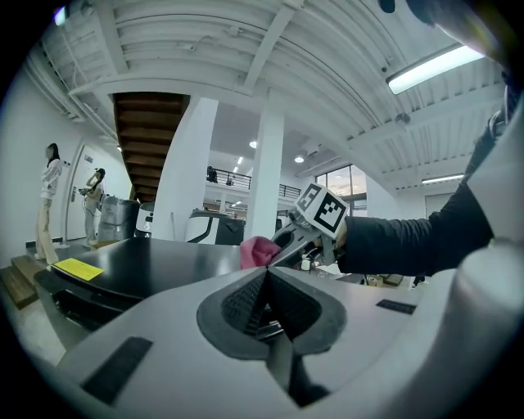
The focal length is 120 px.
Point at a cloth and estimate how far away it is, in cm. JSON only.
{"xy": [256, 253], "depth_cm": 20.4}
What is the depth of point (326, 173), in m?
6.898
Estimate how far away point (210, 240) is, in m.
1.307
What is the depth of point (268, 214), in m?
1.084
